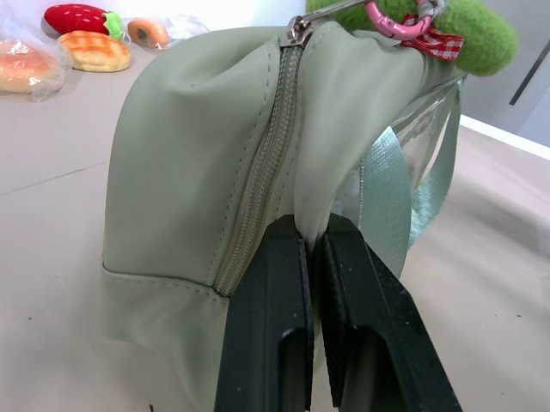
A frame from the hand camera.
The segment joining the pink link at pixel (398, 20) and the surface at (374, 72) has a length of 29 mm.
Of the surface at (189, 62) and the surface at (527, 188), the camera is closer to the surface at (189, 62).
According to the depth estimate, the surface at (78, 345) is 164 mm from the camera.
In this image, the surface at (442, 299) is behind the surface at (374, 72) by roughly 151 mm.
